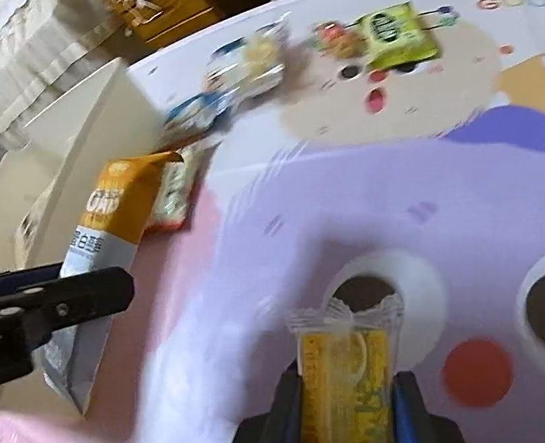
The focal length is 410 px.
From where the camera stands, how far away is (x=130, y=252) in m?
0.174

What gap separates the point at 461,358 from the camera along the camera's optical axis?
16.5cm

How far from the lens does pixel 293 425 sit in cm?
9.2

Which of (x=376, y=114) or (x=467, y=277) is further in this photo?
(x=376, y=114)

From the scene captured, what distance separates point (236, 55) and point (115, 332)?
0.774 feet

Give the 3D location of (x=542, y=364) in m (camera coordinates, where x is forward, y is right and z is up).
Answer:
(0.144, 0.118, -0.061)

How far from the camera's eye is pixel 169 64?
495mm

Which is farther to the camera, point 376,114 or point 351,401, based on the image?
point 376,114

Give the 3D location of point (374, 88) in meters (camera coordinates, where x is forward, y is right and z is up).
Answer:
(0.282, 0.070, 0.098)

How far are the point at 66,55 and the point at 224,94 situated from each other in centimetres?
141.2

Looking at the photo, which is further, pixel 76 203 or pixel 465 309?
pixel 76 203

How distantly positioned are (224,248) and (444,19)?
0.824ft

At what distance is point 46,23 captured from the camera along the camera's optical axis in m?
1.233

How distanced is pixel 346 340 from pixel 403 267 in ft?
0.326

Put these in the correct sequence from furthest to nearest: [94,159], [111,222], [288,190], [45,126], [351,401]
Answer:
[45,126] → [94,159] → [288,190] → [111,222] → [351,401]

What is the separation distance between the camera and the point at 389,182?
0.234 m

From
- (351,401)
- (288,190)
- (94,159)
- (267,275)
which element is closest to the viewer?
(351,401)

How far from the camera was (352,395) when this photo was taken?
0.348 feet

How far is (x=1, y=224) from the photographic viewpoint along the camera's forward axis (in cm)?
43.7

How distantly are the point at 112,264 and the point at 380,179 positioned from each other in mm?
156

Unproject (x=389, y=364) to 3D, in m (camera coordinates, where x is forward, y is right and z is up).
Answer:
(0.109, 0.033, -0.041)

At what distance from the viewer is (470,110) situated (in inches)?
9.06

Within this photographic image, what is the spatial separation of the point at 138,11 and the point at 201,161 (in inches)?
49.29
